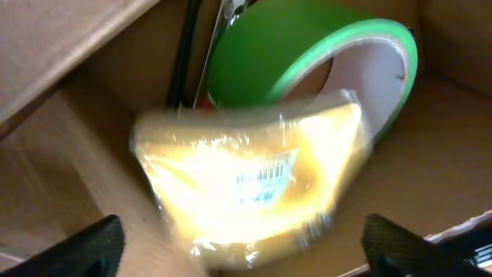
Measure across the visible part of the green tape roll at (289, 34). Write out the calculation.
Physical span ≈ 9.3 cm
Opposite edges: (218, 43), (413, 78)
Apparent span = √((413 − 218)² + (78 − 43)²) = 198 px
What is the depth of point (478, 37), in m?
0.120
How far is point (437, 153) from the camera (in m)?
0.132
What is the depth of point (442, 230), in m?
0.110
